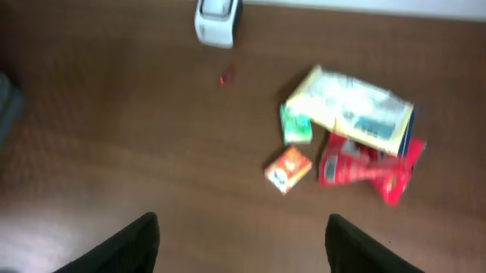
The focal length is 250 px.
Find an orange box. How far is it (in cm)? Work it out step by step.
Location: (289, 167)
Opposite edges: (273, 183), (302, 154)
Span in the image = √((302 − 273)² + (183 − 154)²) = 41 px
True span ≈ 7.6 cm
Distance from the camera = focal length × true span / span in the image = 250 × 7.6 / 41 = 46.3 cm
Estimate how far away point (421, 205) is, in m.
0.432
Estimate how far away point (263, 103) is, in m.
0.534
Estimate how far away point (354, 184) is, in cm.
45.7
